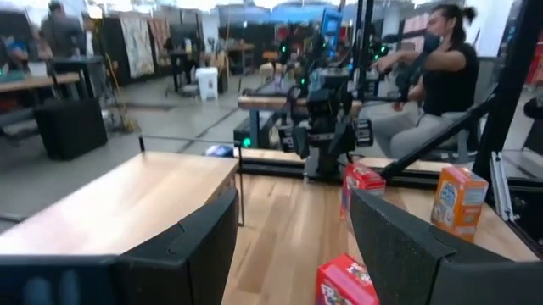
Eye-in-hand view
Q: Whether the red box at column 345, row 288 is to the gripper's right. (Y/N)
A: Y
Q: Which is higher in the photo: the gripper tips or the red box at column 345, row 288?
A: the gripper tips
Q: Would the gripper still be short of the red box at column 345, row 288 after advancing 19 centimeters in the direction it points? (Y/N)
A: N
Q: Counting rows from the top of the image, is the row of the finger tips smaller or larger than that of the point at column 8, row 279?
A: smaller
